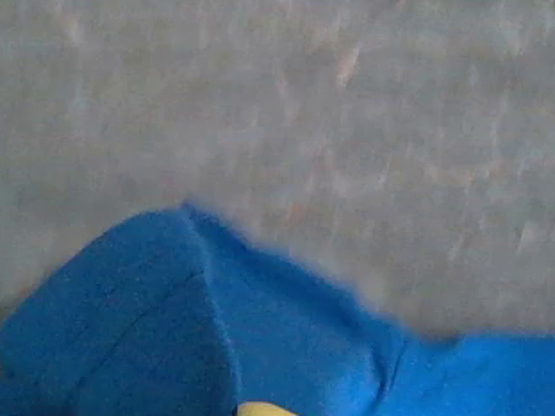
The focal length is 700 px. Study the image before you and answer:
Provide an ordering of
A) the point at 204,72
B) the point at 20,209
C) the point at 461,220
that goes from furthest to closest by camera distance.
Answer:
the point at 461,220 → the point at 204,72 → the point at 20,209

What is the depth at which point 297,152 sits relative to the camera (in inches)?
13.28

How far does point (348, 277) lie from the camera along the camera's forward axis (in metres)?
0.341

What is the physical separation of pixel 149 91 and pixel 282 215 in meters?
0.084

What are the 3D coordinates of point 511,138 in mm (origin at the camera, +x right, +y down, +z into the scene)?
(130, -39, 401)

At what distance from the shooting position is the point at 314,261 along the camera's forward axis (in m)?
0.333

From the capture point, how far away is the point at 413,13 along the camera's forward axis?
382 mm

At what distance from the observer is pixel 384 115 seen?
1.194ft

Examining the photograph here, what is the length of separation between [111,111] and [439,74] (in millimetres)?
183

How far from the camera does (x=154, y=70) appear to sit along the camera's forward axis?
0.309 meters

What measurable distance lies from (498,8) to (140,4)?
0.709ft

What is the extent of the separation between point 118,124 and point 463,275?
0.194 meters

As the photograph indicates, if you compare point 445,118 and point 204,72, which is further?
point 445,118

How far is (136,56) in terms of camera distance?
1.005 feet

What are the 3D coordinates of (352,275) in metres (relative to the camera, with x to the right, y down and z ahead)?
(0.035, 0.032, 0.341)

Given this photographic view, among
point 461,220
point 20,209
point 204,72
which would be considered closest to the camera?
point 20,209

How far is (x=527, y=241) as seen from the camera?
396 millimetres

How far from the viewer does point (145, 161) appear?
30.2 centimetres

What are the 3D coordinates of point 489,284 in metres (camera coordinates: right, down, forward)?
(0.111, 0.040, 0.380)

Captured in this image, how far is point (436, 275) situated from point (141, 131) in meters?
0.167

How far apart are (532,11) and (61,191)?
0.299 meters

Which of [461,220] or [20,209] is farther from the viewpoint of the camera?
[461,220]

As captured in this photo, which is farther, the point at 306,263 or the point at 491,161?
the point at 491,161
